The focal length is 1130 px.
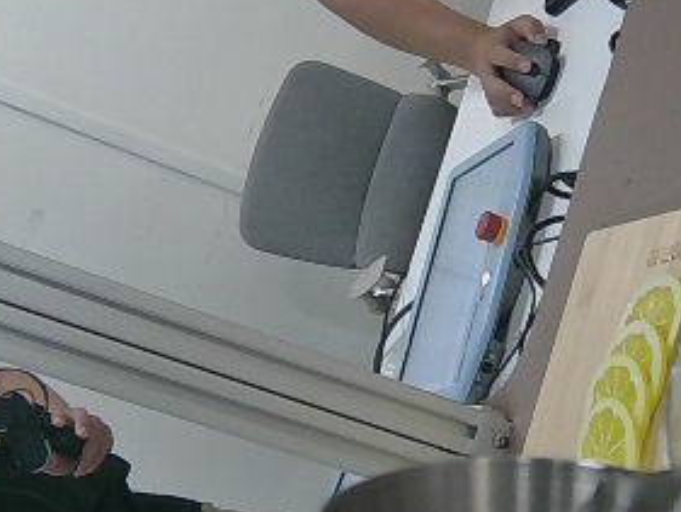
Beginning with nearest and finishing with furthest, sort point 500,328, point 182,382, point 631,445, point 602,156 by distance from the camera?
point 631,445
point 182,382
point 602,156
point 500,328

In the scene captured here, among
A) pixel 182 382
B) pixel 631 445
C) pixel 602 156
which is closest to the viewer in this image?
pixel 631 445

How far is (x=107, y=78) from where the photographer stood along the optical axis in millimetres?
2652

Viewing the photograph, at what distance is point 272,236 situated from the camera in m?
2.31

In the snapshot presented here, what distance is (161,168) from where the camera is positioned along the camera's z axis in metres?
2.66

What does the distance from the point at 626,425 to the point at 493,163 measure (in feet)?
2.24

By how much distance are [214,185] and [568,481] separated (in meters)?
2.49

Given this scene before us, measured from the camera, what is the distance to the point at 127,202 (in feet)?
8.64

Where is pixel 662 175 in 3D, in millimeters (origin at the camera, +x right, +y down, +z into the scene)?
(184, -46, 635)

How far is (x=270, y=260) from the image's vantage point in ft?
8.86

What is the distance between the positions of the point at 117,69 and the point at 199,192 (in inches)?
13.08

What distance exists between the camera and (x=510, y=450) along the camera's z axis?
680 millimetres

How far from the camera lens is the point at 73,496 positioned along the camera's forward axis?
164.8cm

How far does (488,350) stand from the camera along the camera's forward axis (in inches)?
40.75

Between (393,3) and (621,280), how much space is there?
90.1 cm

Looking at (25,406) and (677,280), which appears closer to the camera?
(677,280)

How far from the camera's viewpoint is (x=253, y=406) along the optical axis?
25.75 inches

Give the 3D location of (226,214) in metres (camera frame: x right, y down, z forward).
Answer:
(-0.265, -0.095, 2.689)

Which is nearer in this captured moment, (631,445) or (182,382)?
(631,445)

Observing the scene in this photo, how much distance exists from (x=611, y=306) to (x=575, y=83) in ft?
1.88

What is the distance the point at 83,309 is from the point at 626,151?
33.7 centimetres

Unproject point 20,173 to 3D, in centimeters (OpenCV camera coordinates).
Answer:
(-70.4, -17.9, 258.1)

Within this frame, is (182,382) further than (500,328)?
No
